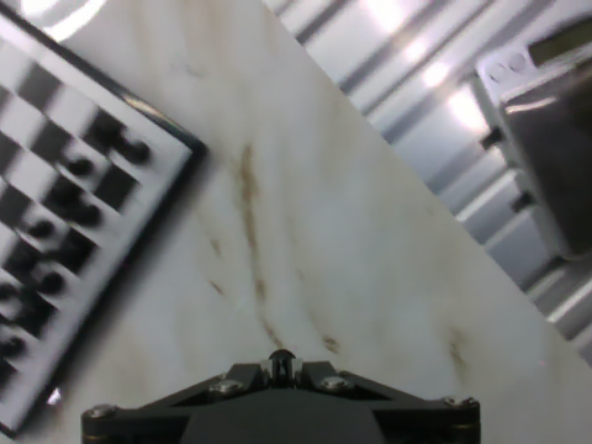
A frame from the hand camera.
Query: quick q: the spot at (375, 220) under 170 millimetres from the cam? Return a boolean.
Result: False
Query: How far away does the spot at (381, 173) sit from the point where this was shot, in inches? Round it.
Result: 13
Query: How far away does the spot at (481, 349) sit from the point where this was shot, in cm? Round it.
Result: 34
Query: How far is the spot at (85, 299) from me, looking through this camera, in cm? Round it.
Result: 33
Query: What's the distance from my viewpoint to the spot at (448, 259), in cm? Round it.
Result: 34
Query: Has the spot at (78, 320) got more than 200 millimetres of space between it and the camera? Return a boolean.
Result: True
